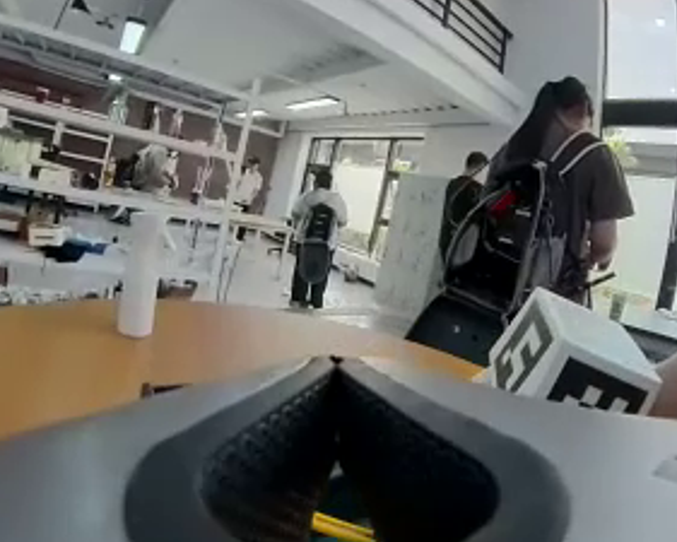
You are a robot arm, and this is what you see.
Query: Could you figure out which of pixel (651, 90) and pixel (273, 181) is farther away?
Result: That's pixel (273, 181).
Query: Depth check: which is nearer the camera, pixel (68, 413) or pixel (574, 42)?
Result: Pixel (68, 413) is nearer.
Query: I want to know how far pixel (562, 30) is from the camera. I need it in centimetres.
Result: Looks like 348 cm.
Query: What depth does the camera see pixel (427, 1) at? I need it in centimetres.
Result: That's 319 cm.
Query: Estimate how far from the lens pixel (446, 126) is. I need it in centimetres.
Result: That's 502 cm.
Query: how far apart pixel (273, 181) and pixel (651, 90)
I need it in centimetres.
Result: About 585 cm, straight-line.
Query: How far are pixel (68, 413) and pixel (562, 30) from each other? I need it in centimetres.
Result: Approximately 540 cm.
